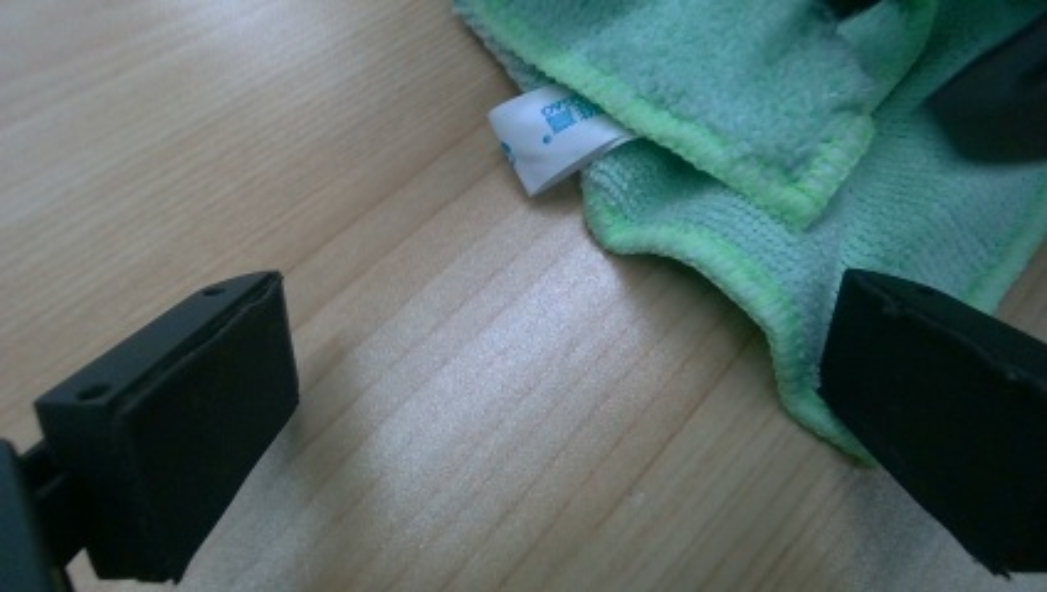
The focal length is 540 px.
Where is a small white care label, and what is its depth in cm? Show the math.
Pixel: (554, 129)
Edge pixels: (507, 156), (594, 105)
Size in pixels = sqrt((594 - 507)**2 + (156 - 105)**2) = 101 px
Physical size ~ 2.1 cm
Distance = focal length * physical size / size in pixels = 540 * 2.1 / 101 = 11.2 cm
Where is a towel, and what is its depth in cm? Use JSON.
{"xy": [793, 178], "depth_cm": 9.3}
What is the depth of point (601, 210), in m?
0.109
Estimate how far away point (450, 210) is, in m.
0.116
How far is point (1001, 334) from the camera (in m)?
0.063
